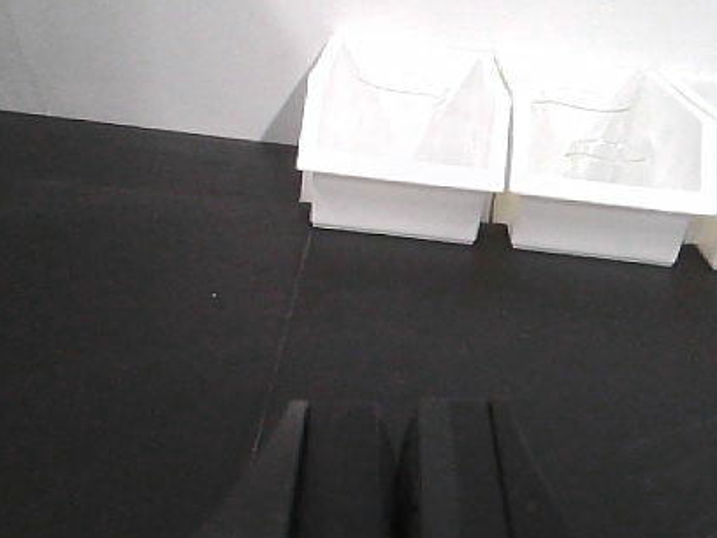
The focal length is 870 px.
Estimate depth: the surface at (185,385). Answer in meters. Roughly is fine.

0.46 m

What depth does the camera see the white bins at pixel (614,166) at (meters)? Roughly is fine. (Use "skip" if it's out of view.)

0.73 m

